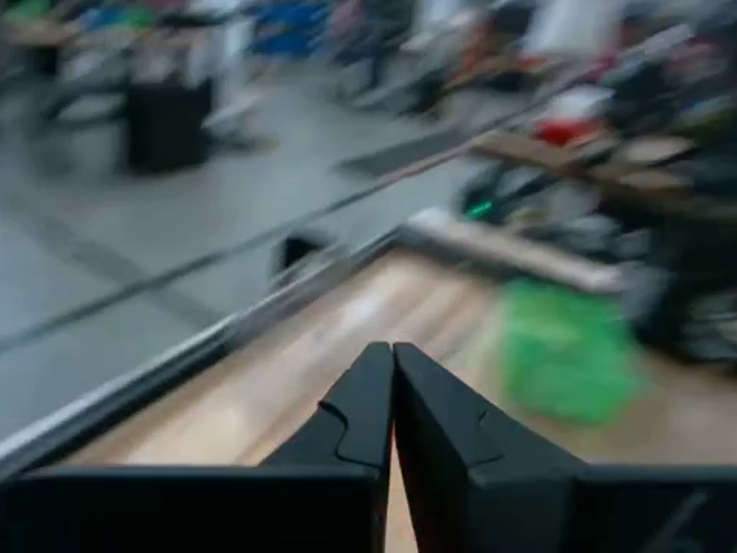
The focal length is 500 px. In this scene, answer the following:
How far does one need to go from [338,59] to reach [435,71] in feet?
3.615

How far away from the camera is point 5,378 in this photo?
161.6 centimetres

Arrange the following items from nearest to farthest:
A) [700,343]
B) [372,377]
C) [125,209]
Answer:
1. [372,377]
2. [700,343]
3. [125,209]

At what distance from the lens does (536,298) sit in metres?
0.544

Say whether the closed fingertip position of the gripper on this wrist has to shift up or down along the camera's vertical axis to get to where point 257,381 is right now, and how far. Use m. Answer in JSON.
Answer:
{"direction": "down", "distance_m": 0.076}

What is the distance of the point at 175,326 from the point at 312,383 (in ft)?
5.574

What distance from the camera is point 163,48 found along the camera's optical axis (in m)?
3.439

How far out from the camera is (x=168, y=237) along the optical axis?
103.24 inches

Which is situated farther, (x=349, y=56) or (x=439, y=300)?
(x=349, y=56)

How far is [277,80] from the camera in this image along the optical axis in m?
5.703

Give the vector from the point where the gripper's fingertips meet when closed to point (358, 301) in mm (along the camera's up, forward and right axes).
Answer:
(-11, 492, -19)

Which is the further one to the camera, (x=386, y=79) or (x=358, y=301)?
(x=386, y=79)

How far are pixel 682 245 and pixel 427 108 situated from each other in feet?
16.705

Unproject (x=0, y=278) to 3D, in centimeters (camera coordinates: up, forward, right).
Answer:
(-1.0, 212.5, -162.3)

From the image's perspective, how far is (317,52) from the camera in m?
5.465

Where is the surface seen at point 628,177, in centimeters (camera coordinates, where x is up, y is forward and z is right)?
(27.8, 141.3, 73.0)

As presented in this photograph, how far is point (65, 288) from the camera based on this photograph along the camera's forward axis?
83.05 inches

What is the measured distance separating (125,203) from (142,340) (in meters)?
1.384

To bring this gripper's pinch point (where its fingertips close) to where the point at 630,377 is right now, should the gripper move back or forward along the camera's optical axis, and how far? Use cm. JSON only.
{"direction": "forward", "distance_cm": 33.7}

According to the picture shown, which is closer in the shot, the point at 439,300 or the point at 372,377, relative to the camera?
the point at 372,377

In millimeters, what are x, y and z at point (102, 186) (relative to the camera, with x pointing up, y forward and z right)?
(572, 3105, -1698)

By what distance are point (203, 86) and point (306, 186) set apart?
968 mm

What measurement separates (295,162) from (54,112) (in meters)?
1.719

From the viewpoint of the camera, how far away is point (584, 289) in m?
0.702

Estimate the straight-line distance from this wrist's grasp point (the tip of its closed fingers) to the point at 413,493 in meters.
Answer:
0.030

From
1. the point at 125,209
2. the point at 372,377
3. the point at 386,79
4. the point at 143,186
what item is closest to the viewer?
the point at 372,377

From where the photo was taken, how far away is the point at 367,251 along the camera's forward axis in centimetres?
68.3
